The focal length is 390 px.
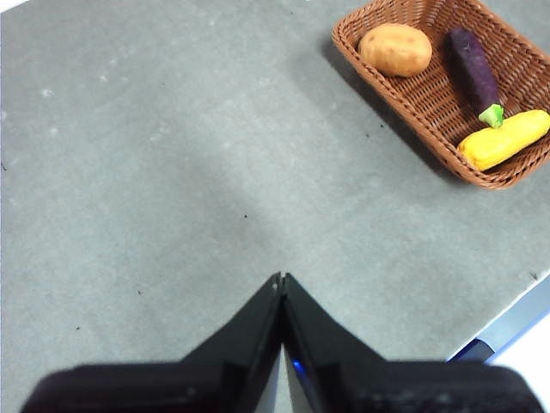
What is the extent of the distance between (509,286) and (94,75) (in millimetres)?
610

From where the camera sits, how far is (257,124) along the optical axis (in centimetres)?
52.7

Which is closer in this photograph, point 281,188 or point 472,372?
point 472,372

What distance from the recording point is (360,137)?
0.511 metres

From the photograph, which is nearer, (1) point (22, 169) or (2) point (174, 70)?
(1) point (22, 169)

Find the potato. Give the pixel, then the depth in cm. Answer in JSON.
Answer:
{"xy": [396, 49], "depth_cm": 49.2}

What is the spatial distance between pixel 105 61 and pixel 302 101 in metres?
0.303

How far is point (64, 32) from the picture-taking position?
2.010 feet

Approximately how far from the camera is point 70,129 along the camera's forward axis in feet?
1.760

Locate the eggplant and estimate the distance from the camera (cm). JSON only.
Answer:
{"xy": [474, 73], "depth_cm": 48.7}

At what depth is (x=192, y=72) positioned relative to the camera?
0.569 meters

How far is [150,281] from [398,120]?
37.1 centimetres

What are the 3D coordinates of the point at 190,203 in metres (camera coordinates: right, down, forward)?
(-0.113, -0.005, 0.483)

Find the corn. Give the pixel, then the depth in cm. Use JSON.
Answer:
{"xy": [504, 139], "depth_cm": 44.0}

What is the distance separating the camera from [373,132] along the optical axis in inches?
20.16

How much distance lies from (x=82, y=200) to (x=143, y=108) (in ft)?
0.495

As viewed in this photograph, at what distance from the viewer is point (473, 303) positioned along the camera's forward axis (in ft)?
1.388

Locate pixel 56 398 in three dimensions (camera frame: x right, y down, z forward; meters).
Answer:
(-0.030, 0.025, 0.052)

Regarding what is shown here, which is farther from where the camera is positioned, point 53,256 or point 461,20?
point 461,20

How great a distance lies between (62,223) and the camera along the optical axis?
0.480m
